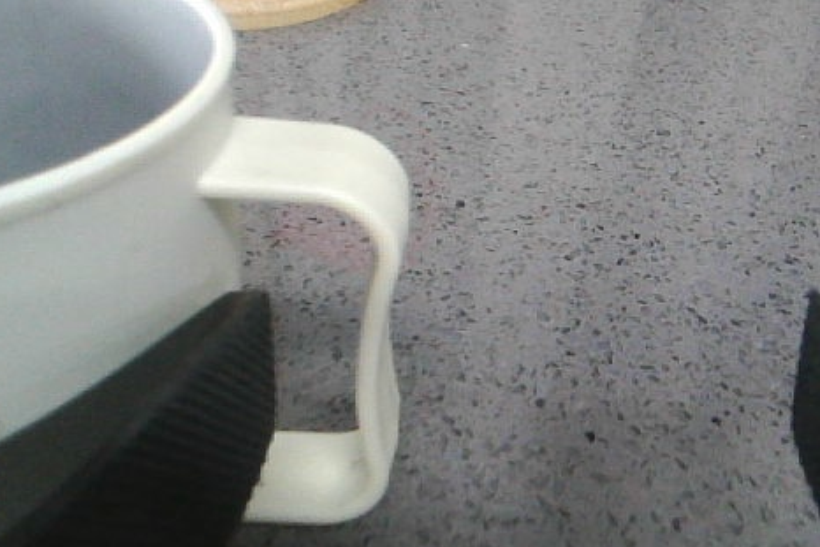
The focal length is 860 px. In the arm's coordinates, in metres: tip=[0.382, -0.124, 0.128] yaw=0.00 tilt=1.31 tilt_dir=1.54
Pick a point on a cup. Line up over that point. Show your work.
Cup: pixel (117, 153)
Going straight down, the gripper lands: below the image
Error right in the image ≈ -0.054 m
Error up in the image ≈ 0.006 m
Image right, in the arm's axes = (cos(yaw), sin(yaw)) = (cos(0.00), sin(0.00)) = (1.000, 0.000)
Image up, in the arm's axes = (-sin(yaw), cos(yaw)) = (0.000, 1.000)
Move = error right × image right + error up × image up = -0.054 × (1.000, 0.000) + 0.006 × (0.000, 1.000) = (-0.054, 0.006) m
Goal = tip + move = (0.382, -0.124) + (-0.054, 0.006) = (0.328, -0.118) m
Length of the move = √((-0.054)² + 0.006²) = 0.054 m
Lined up before moving (within 0.02 m)? 0.054 ≥ 0.02, so no
